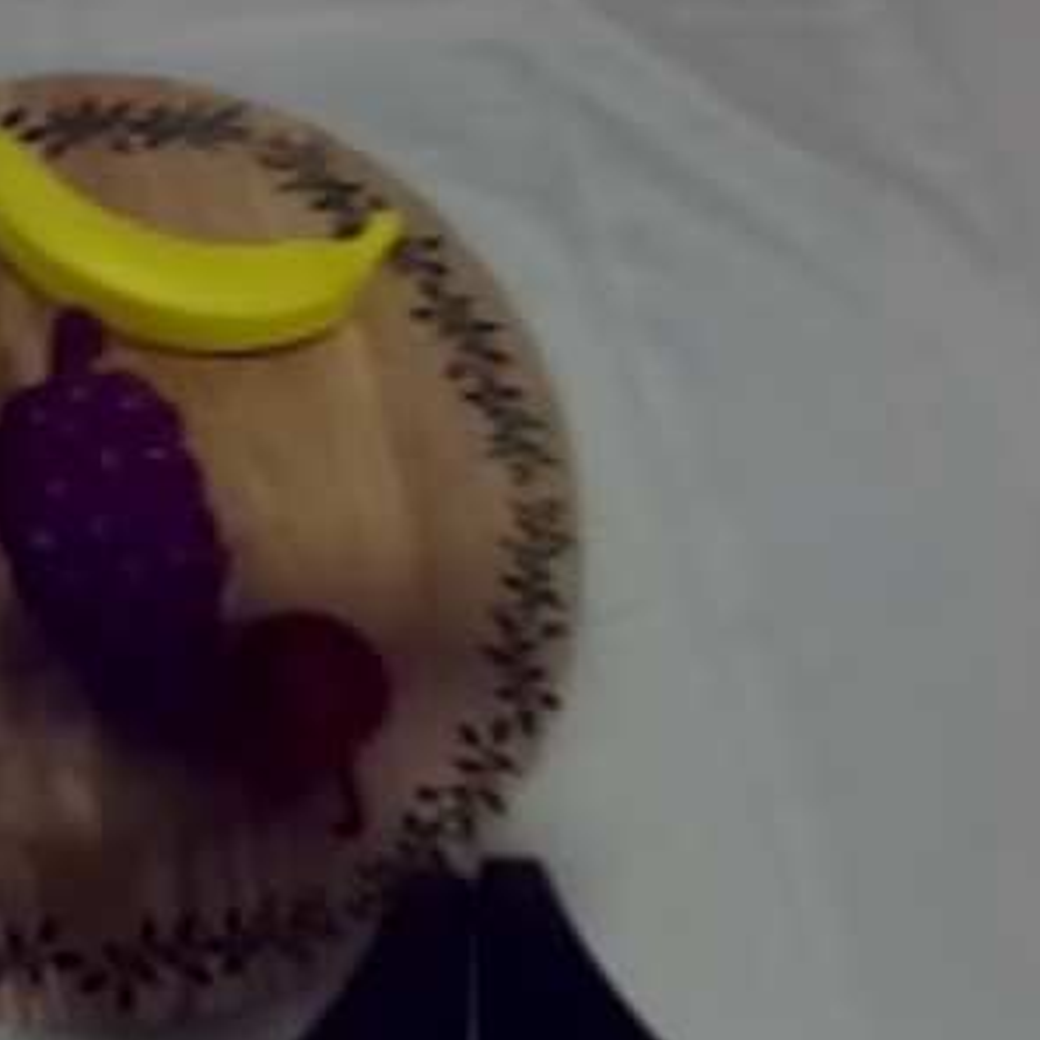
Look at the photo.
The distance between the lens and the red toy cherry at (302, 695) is 36.2 cm.
